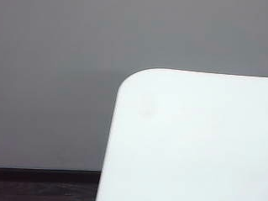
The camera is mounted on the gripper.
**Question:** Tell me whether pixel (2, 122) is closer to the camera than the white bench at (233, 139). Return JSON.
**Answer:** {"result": false}

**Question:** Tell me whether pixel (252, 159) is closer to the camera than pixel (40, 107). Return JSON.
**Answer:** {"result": true}

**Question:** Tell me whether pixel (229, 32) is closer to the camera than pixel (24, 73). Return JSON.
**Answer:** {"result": true}

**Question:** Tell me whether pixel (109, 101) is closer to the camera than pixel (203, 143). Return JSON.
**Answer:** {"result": false}

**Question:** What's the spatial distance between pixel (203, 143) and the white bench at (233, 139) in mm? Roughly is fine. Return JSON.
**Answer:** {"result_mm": 32}

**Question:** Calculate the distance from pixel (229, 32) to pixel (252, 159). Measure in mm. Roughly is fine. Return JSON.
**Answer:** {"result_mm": 502}

